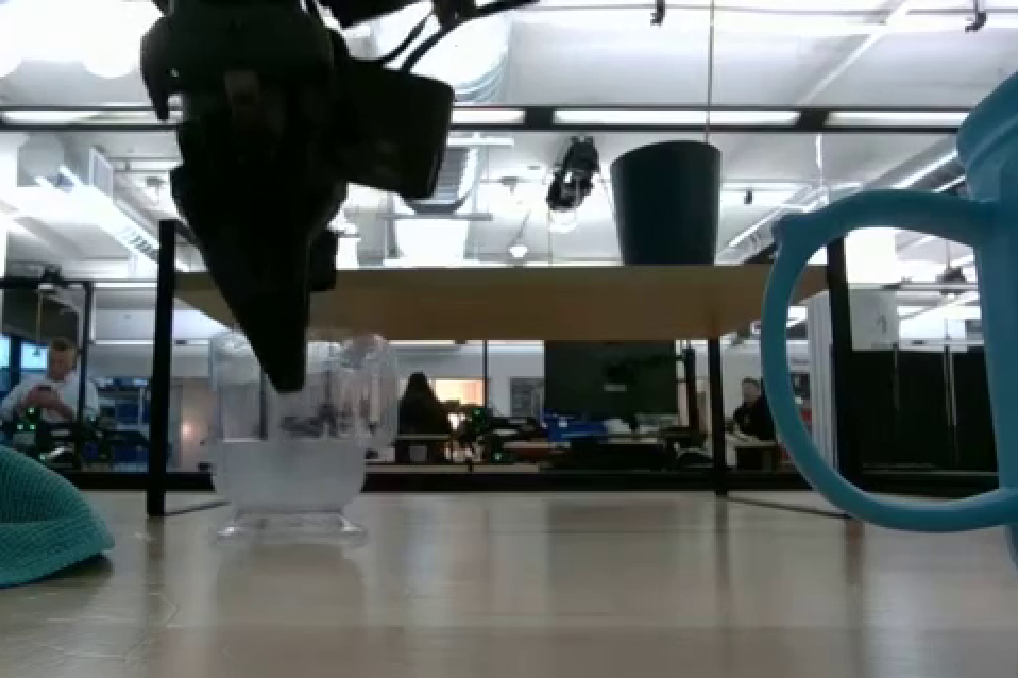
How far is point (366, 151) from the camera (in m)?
0.298
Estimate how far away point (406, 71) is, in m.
0.283
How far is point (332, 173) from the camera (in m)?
0.253
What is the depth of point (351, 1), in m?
0.293
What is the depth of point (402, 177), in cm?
31.2
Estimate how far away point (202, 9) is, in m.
0.196
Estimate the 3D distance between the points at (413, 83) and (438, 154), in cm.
2.9
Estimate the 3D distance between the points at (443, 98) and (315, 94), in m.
0.052
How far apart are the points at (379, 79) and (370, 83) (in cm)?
0.4
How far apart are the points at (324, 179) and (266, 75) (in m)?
0.039
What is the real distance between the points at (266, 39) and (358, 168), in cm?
11.5
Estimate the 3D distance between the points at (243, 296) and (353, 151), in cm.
8.7
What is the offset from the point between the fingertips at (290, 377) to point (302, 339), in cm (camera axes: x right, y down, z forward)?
0.6, -1.4, -0.4
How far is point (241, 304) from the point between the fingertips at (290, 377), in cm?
3.3
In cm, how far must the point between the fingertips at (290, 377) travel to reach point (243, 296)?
3.5
